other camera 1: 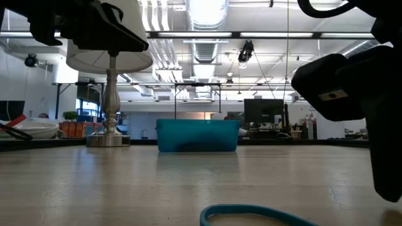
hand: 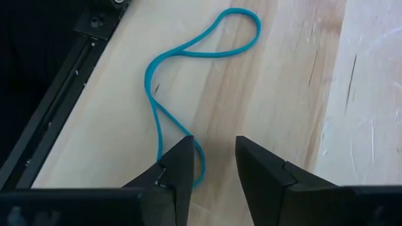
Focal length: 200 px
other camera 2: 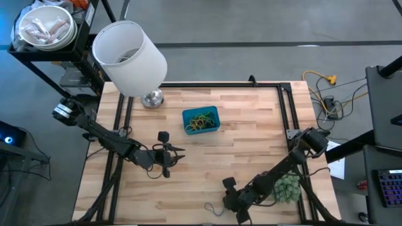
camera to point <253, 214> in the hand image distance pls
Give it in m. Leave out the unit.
0.085
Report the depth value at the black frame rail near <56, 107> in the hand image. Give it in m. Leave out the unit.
0.120
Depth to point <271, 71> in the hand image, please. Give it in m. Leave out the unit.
0.125
